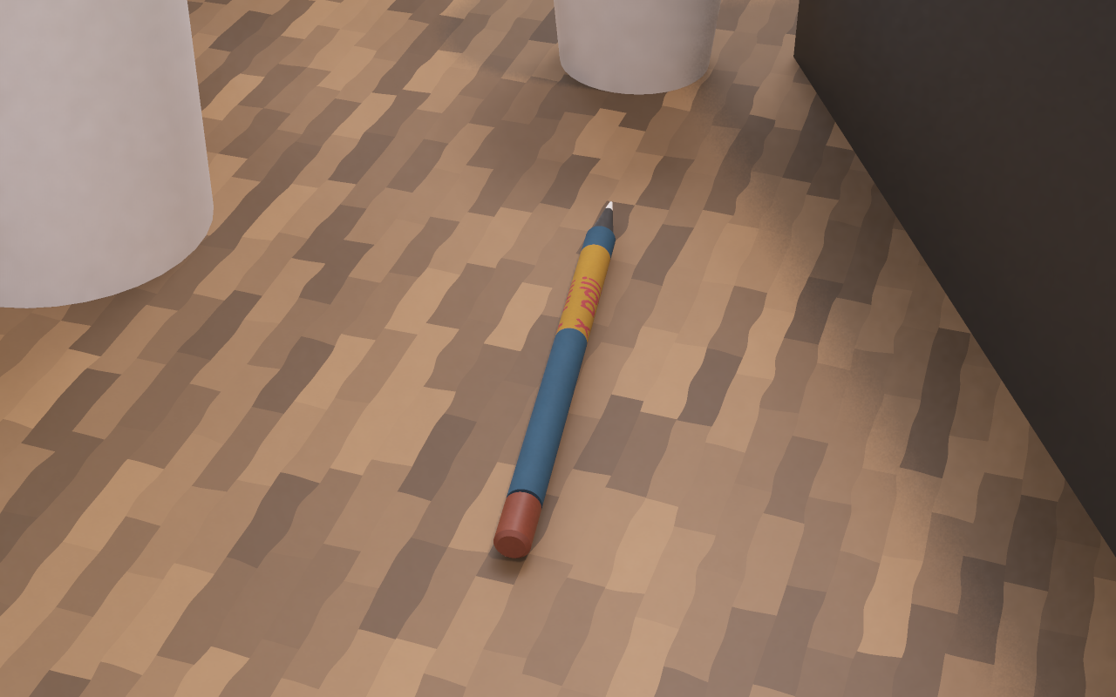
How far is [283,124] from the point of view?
0.528 metres

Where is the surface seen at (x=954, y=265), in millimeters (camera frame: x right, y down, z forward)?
(105, -22, 449)

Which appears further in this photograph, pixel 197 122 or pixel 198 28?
pixel 198 28

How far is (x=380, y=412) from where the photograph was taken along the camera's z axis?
413mm

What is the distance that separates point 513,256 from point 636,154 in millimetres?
67

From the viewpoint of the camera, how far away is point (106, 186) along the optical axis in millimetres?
435

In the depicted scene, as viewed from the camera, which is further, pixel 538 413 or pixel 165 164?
pixel 165 164

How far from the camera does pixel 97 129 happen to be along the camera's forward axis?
1.394 feet

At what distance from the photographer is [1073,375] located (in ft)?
1.267

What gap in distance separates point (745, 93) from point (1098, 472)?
8.28 inches

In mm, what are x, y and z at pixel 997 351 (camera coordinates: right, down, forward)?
(110, 1, 427)

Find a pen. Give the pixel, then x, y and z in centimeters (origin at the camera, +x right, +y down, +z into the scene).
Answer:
(555,394), at (-0.1, 1.1, 40.6)

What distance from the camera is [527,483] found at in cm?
38.0

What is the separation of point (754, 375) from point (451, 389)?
0.076 metres

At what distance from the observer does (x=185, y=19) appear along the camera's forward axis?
445 millimetres

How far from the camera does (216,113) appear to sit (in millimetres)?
533

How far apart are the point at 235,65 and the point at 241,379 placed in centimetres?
17.2

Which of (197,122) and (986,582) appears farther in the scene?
(197,122)
